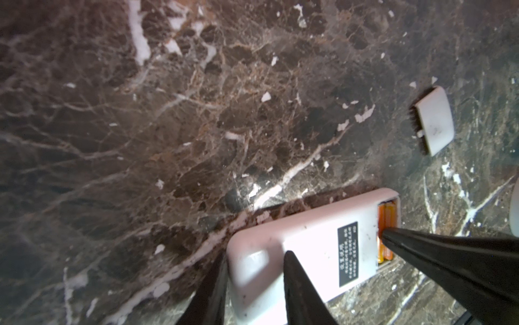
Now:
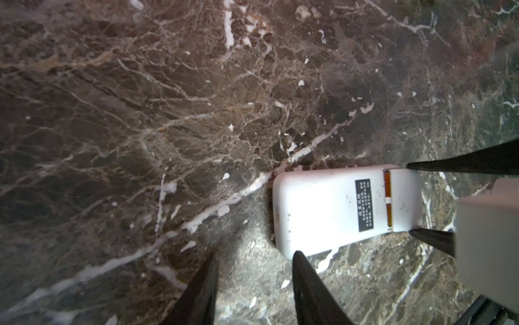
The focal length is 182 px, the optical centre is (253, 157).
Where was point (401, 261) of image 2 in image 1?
[394, 286]
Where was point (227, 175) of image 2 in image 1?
[161, 247]
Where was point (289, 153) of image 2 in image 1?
[250, 199]
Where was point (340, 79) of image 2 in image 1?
[327, 79]
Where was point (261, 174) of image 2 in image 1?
[211, 234]
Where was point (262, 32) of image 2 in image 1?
[198, 27]
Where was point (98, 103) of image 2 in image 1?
out of view
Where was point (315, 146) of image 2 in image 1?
[288, 182]
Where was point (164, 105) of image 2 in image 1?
[46, 175]
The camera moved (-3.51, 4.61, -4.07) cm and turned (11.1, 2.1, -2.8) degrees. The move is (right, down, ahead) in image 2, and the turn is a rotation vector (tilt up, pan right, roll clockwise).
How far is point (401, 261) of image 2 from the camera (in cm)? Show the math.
Same point in image 1: (394, 286)
Lens distortion: small, but non-square pixels can throw off triangulation
Depth ≈ 18.4 cm
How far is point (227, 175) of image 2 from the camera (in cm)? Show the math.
Same point in image 1: (161, 247)
Lens distortion: small, but non-square pixels can throw off triangulation
Depth ≈ 12.2 cm
